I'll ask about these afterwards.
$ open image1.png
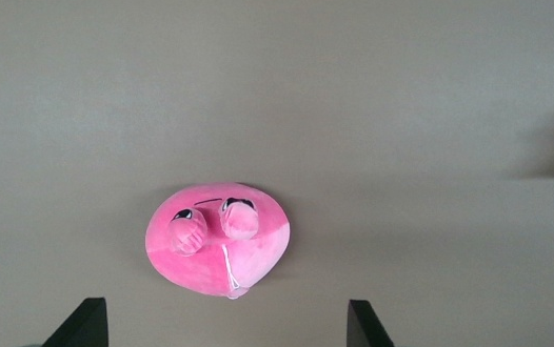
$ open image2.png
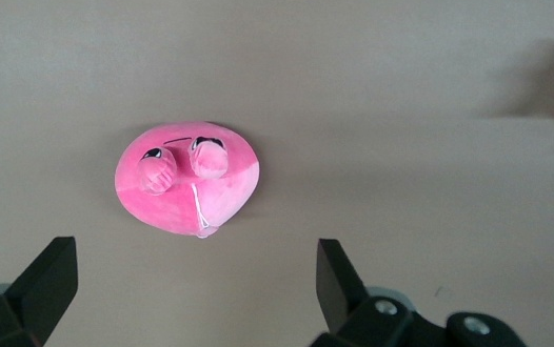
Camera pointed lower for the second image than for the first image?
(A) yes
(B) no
A
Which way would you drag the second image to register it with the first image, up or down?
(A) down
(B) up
A
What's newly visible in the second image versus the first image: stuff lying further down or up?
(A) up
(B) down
B
